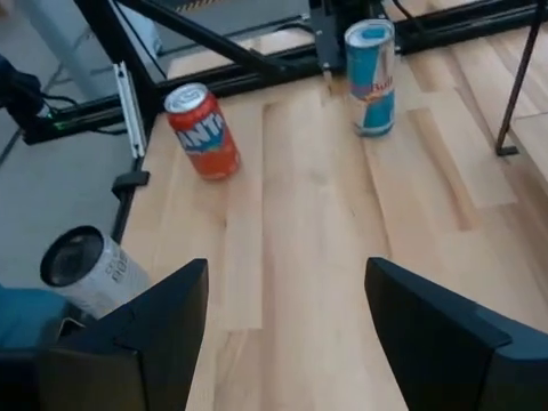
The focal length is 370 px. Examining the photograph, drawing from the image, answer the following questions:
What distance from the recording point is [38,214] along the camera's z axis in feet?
6.314

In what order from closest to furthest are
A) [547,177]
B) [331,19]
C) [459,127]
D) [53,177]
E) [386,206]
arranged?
1. [547,177]
2. [386,206]
3. [459,127]
4. [331,19]
5. [53,177]

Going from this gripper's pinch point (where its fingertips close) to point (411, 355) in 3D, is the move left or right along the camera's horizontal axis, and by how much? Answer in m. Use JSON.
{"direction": "right", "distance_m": 0.025}

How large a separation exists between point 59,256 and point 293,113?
39.2 cm

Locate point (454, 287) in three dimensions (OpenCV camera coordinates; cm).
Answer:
(16.9, 7.7, 35.2)

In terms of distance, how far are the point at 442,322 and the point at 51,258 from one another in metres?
0.303

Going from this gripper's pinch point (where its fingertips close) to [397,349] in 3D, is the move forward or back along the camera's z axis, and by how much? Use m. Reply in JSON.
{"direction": "back", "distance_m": 0.021}

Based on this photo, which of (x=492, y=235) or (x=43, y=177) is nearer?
(x=492, y=235)

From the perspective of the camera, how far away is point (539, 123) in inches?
15.26

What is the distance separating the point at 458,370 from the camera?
67 millimetres

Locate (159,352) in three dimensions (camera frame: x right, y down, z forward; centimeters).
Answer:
(-2.1, 2.7, 6.6)

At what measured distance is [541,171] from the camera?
0.354 m

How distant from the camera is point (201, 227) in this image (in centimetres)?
47.1

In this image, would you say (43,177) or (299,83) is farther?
(43,177)

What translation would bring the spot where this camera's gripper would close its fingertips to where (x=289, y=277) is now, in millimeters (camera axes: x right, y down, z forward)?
(10, 59, 288)

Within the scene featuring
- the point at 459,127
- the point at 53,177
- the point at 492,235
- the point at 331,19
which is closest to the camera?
the point at 492,235

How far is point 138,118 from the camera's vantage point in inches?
23.90

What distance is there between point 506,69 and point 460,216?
0.862 feet

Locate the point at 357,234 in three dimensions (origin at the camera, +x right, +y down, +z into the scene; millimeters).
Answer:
(92, 32, 411)

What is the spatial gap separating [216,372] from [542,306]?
0.297 m

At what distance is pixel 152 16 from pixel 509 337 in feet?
1.947

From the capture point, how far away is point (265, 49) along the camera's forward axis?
70.8cm

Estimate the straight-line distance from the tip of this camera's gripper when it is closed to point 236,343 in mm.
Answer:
285

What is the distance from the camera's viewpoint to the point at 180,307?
0.249 feet

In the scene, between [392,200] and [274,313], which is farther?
[392,200]

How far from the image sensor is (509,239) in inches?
14.47

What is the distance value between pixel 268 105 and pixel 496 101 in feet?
1.037
